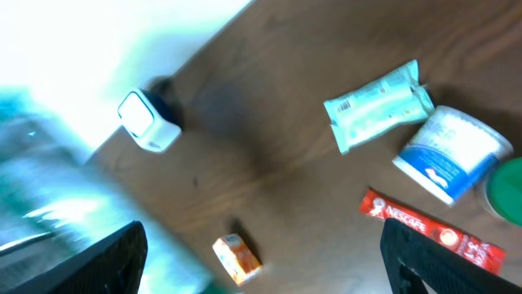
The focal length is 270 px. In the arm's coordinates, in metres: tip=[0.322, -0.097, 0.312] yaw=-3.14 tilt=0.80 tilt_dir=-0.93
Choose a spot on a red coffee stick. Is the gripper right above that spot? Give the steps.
Red coffee stick: at (381, 207)
Going straight down, the gripper lands at: (380, 208)
Error right in the image ≈ 0.001 m
Error up in the image ≈ 0.001 m
Image right, in the arm's axes = (cos(yaw), sin(yaw)) = (cos(-3.14), sin(-3.14)) = (-1.000, -0.002)
Image up, in the arm's axes = (-sin(yaw), cos(yaw)) = (0.002, -1.000)
Move = error right * image right + error up * image up = 0.001 * (-1.000, -0.002) + 0.001 * (0.002, -1.000) = (-0.001, -0.001) m
Goal = tip + move = (0.322, -0.097) + (-0.001, -0.001) = (0.321, -0.098) m
Distance to move = sqrt((-0.001)^2 + (-0.001)^2) = 0.001 m
Lined up (within 0.02 m)? 0.001 < 0.02, so yes
